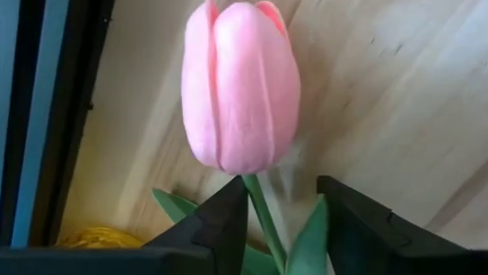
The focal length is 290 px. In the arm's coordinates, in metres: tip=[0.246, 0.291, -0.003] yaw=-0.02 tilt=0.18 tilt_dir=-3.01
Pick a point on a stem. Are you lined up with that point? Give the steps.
Stem: at (257, 192)
Going straight down, the gripper lands at: (284, 184)
Offset right in the picture ≈ -0.008 m
Offset up in the picture ≈ 0.005 m (as if seen from straight overhead; perspective puts the point's pixel below the landing spot)
Picture right, in the arm's axes = (cos(yaw), sin(yaw)) = (cos(-0.02), sin(-0.02)) = (1.000, -0.020)
Picture up, in the arm's axes = (-sin(yaw), cos(yaw)) = (0.020, 1.000)
Move = offset right × picture right + offset up × picture up = -0.008 × (1.000, -0.020) + 0.005 × (0.020, 1.000) = (-0.008, 0.005) m
Target = tip + move = (0.246, 0.291) + (-0.008, 0.005) = (0.238, 0.296) m
Distance to move = √((-0.008)² + 0.005²) = 0.009 m
Lined up (within 0.02 m)? 0.009 < 0.02, so yes
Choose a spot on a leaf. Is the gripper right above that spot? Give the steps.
Leaf: at (309, 243)
Going straight down, the gripper lands at: (284, 184)
Offset right in the picture ≈ 0.010 m
Offset up in the picture ≈ -0.010 m
Picture right, in the arm's axes = (cos(yaw), sin(yaw)) = (cos(-0.02), sin(-0.02)) = (1.000, -0.020)
Picture up, in the arm's axes = (-sin(yaw), cos(yaw)) = (0.020, 1.000)
Move = offset right × picture right + offset up × picture up = 0.010 × (1.000, -0.020) + (-0.010) × (0.020, 1.000) = (0.010, -0.010) m
Target = tip + move = (0.246, 0.291) + (0.010, -0.010) = (0.256, 0.281) m
Distance to move = √(0.010² + (-0.010)²) = 0.014 m
Lined up (within 0.02 m)? 0.014 < 0.02, so yes
